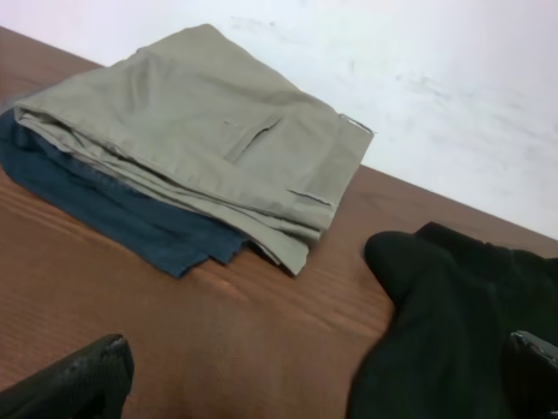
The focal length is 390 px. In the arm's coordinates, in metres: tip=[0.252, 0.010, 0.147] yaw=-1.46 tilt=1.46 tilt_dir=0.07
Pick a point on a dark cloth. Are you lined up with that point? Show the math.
Dark cloth: at (173, 235)
Where the gripper would land if it went straight down: below the image
Error right in the image ≈ -0.075 m
Error up in the image ≈ 0.197 m
Image right, in the arm's axes = (cos(yaw), sin(yaw)) = (cos(-1.46), sin(-1.46)) = (0.111, -0.994)
Image up, in the arm's axes = (-sin(yaw), cos(yaw)) = (0.994, 0.111)
Move = error right × image right + error up × image up = -0.075 × (0.111, -0.994) + 0.197 × (0.994, 0.111) = (0.187, 0.096) m
Target = tip + move = (0.252, 0.010) + (0.187, 0.096) = (0.439, 0.106) m
Distance to move = √(0.187² + 0.096²) = 0.210 m
Lined up (within 0.02 m)? 0.210 ≥ 0.02, so no
